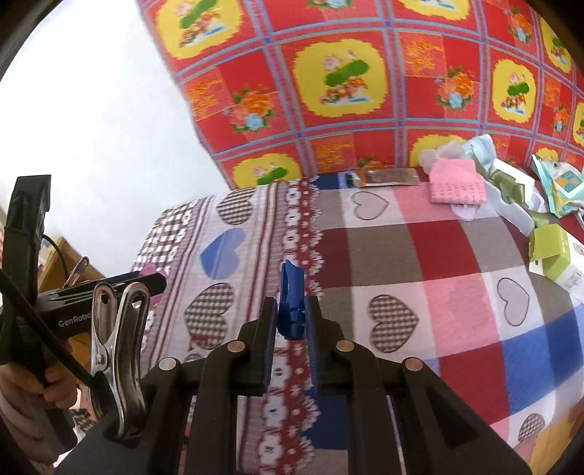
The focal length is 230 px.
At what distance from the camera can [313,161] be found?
0.330 m

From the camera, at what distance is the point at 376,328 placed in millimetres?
184

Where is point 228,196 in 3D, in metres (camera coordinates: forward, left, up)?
(0.367, 0.111, 0.084)

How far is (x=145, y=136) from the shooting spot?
0.968 feet

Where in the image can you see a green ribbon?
[511,183]

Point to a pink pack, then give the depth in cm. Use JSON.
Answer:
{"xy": [456, 181], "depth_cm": 22.3}

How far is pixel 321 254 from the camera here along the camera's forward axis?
9.92 inches

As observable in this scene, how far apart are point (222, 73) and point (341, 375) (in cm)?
32.1

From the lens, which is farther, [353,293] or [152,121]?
[152,121]

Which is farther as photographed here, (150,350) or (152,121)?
(152,121)

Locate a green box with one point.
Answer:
(549, 250)

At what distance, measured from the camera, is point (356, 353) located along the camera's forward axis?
0.234 ft

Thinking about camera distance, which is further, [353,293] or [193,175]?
[193,175]

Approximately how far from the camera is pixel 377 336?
0.589ft

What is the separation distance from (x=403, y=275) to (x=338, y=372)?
17.0 centimetres

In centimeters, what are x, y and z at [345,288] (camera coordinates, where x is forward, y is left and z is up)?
(21.8, -5.2, -4.3)

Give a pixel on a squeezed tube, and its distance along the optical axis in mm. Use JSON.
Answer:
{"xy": [387, 177], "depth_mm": 292}

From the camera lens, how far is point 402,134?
0.270 m

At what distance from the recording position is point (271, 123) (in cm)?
28.0

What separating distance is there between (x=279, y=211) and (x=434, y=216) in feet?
0.691

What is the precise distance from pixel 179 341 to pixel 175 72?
35.1cm
